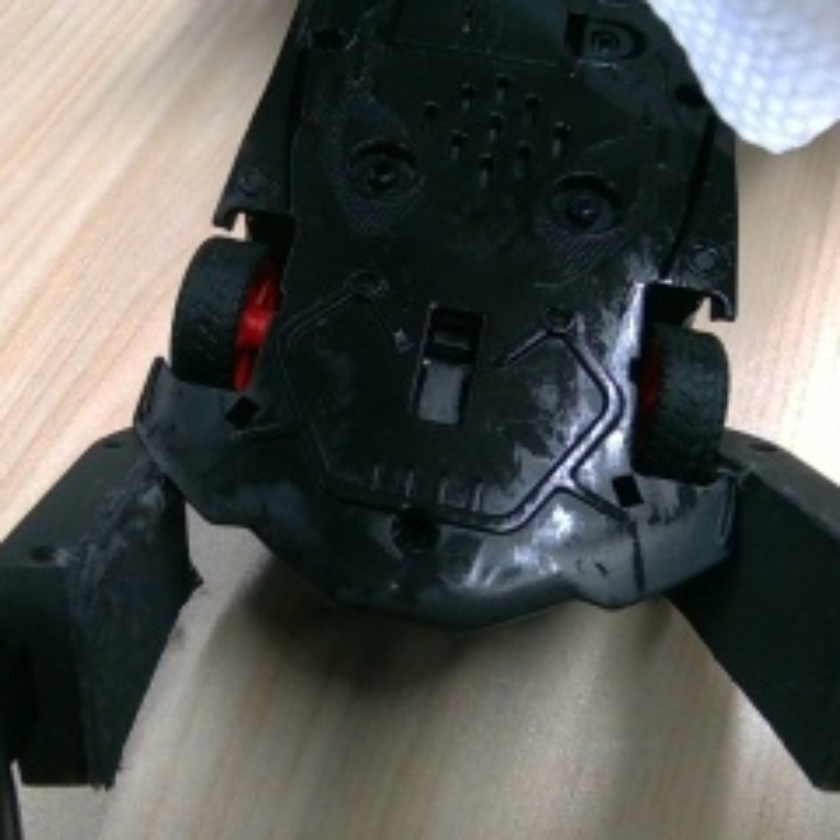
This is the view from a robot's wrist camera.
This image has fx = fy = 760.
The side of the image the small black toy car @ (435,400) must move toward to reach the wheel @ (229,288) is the left.
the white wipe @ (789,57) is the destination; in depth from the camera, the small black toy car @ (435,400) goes farther
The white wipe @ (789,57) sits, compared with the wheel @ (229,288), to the right in the photo.
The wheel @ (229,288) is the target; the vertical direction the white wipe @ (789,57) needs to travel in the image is down.
